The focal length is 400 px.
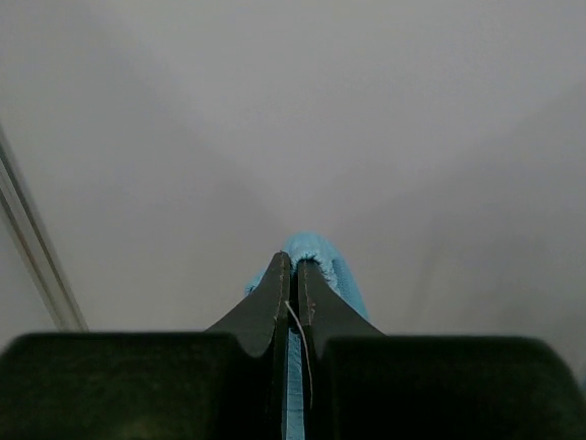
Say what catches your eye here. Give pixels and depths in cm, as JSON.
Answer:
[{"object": "blue cloth", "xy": [316, 257], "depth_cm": 14.3}]

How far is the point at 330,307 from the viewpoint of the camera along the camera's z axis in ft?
0.307

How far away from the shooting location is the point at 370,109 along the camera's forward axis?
1.544 feet

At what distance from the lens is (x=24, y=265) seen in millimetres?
575

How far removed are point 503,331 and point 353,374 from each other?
765 mm

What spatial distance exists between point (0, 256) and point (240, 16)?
0.438 metres

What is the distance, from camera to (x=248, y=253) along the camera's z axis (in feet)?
1.947

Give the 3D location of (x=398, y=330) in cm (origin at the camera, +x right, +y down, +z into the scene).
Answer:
(18.2, 19.1, 68.3)

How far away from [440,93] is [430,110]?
2.2cm

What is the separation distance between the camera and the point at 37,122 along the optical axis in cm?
49.2

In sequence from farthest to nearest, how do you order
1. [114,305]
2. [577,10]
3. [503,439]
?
[114,305] → [577,10] → [503,439]

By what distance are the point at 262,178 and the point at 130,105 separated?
183 mm

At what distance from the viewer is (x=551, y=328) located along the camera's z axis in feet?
2.222

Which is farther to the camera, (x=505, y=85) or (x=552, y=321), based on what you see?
(x=552, y=321)

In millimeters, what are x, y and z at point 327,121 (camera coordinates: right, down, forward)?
(42, -119, 480)

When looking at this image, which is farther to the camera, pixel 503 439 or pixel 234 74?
pixel 234 74

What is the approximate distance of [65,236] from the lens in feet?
1.923

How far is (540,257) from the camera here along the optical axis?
590 millimetres
